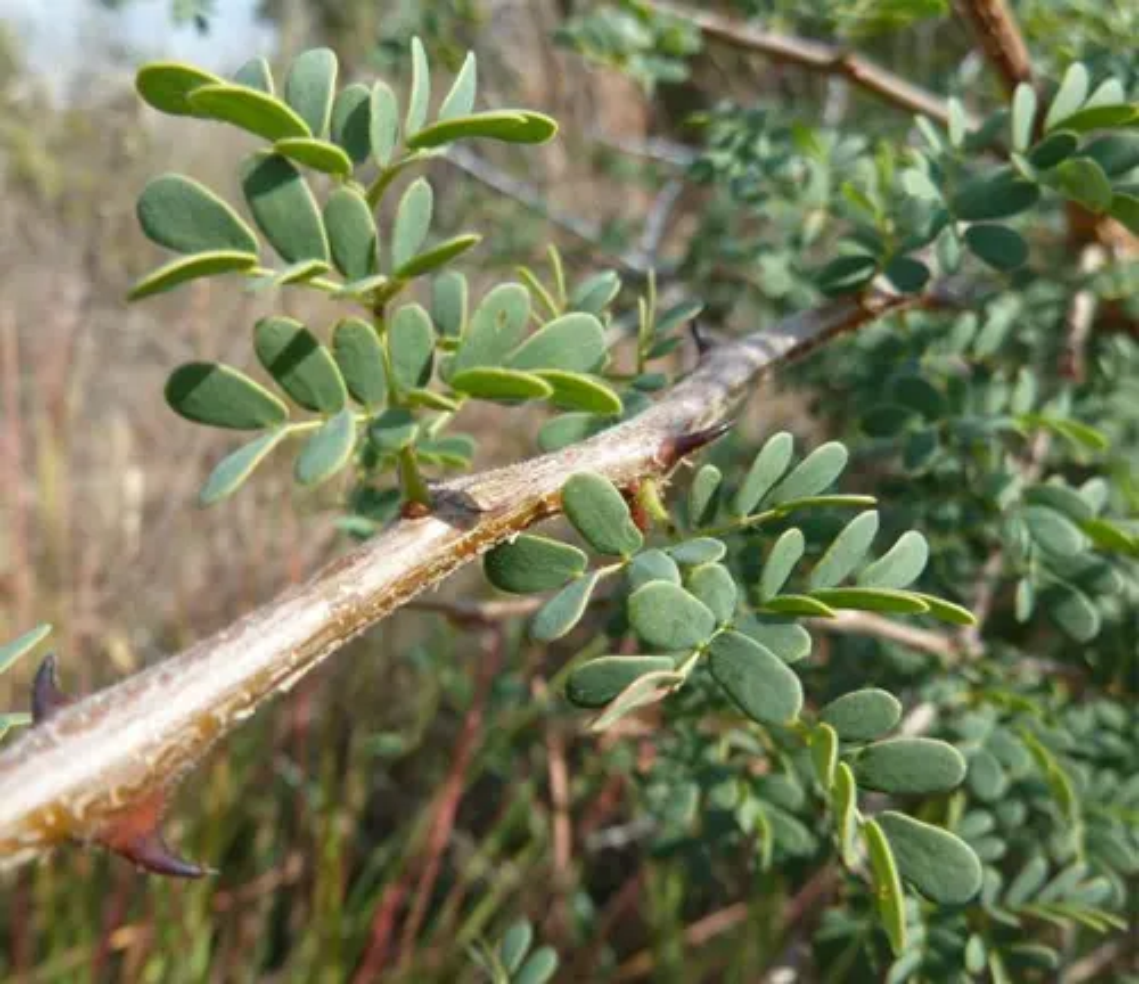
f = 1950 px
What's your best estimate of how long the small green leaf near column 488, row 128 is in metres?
0.010
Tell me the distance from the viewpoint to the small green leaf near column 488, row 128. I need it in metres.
0.132
